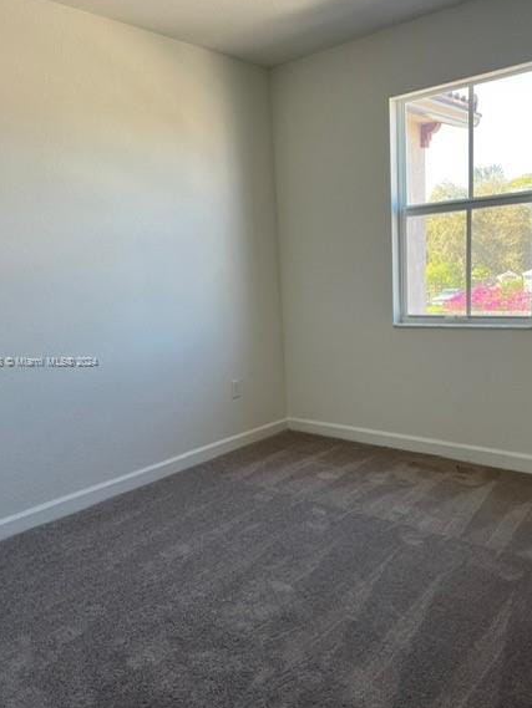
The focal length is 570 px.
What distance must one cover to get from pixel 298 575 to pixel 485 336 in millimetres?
1898

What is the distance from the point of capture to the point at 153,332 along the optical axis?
136 inches

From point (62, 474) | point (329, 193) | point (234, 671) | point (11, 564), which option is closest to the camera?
point (234, 671)

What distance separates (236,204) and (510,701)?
3231mm

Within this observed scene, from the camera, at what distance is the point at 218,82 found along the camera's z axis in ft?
12.3

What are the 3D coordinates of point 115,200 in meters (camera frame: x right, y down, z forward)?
(-0.86, -0.87, 3.21)

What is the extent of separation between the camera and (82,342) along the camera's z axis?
3.10 meters

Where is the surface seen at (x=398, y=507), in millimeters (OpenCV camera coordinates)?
(685, 797, 2947)

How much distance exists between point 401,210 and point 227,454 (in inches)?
78.9

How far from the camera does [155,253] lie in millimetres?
3436

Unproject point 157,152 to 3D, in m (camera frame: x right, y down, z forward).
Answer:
(-0.65, -1.21, 3.41)

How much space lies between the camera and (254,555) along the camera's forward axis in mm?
2510

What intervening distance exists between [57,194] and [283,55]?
191 centimetres

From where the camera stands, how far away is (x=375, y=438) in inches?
156

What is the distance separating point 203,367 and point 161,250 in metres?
0.82

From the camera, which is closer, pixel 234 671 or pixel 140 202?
pixel 234 671

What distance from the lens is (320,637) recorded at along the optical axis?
1.93 meters

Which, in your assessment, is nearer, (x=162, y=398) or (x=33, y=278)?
(x=33, y=278)

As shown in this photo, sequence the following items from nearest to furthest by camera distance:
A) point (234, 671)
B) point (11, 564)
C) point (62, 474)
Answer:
point (234, 671) → point (11, 564) → point (62, 474)

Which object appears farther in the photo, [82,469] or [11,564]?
[82,469]

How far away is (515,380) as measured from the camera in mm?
3346

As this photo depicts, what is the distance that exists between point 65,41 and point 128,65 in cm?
39

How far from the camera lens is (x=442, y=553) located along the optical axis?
2.46 m
